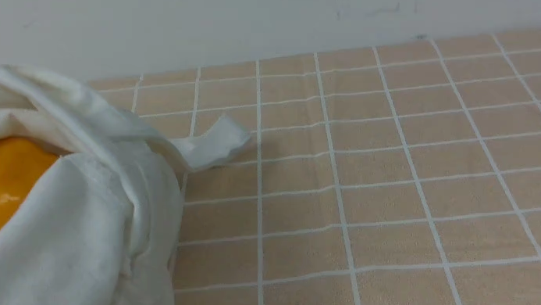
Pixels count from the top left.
Q1. What's the camera-distance offset of point <65, 24> beyond point <230, 277> (millimeters)? Roughly is fine.
A1. ~226 mm

Q2. Give me the depth of point <458, 89>. Measure in millimeters. Roughly is fine.
A2. ~543 mm

Q3. Does point <534, 152> fall at a range of less than 200 mm from the camera? Answer yes or no.
A3. no

Q4. Tell me how far it is between point <528, 117> and point <230, 277>. Measure in millimeters. Roughly is fine.
A4. ~252 mm

Q5. What distance is point <528, 117> from the camera at (millimeters)? Roughly is fine.
A5. ~500 mm

Q6. Find which of point <259, 102> and point <409, 166> lies farther from the camera.
A6. point <259, 102>

